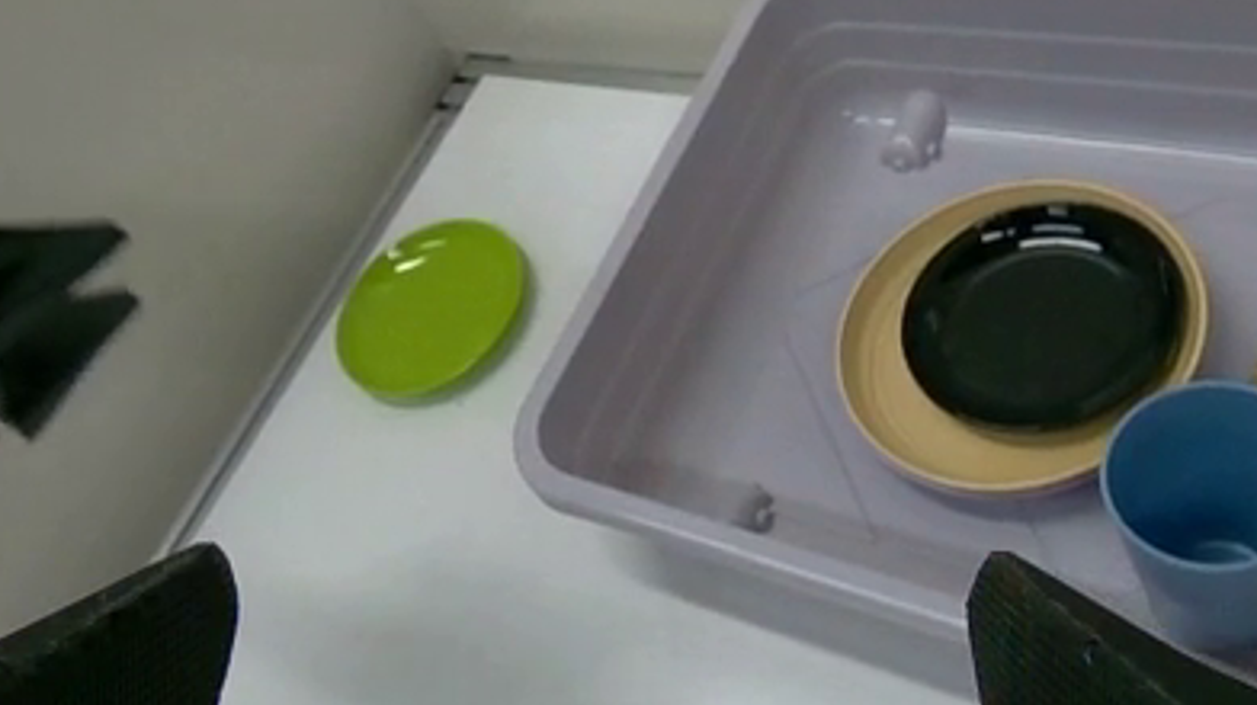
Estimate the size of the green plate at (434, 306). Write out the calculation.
Real size ≈ 15.1 cm
Edge pixels: (358, 386), (507, 237)
Size in pixels = √((507 − 358)² + (386 − 237)²) = 211 px
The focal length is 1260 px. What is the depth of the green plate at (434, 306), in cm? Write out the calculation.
Distance from the camera = focal length × real size / size in pixels = 1260 × 15.1 / 211 = 90.2 cm
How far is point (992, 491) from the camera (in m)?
0.645
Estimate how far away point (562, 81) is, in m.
0.997
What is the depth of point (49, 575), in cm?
87.8
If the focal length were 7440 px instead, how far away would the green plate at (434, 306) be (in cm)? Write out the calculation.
Distance from the camera = focal length × real size / size in pixels = 7440 × 15.1 / 211 = 532.4 cm
